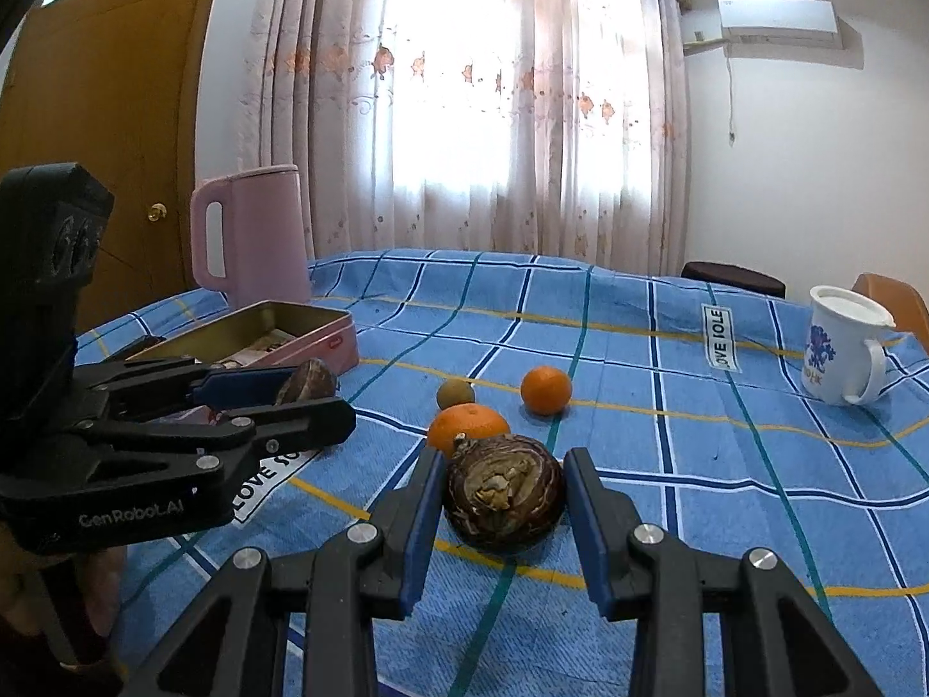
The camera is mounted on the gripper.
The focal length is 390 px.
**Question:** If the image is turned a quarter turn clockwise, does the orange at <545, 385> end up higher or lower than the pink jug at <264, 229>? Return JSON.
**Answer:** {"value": "lower"}

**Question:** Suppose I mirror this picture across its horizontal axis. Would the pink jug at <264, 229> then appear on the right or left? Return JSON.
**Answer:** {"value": "left"}

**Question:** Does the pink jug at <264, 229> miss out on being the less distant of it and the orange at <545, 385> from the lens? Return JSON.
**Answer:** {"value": "yes"}

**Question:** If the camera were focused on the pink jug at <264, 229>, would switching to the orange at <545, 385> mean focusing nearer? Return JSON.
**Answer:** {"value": "yes"}

